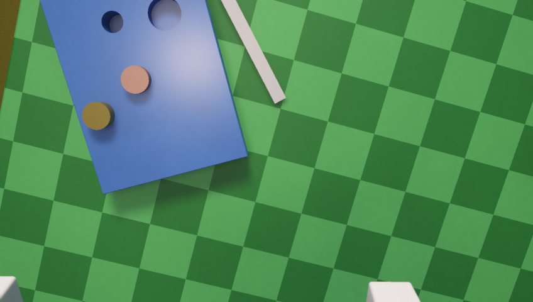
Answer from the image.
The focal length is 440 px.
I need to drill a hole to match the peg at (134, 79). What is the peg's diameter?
2.0 cm.
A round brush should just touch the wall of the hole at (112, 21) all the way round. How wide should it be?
1.6 cm.
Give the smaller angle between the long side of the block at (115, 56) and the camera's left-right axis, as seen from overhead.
75 deg.
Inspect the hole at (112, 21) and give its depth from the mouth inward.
1.9 cm.
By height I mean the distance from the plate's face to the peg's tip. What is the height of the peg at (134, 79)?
0.8 cm.
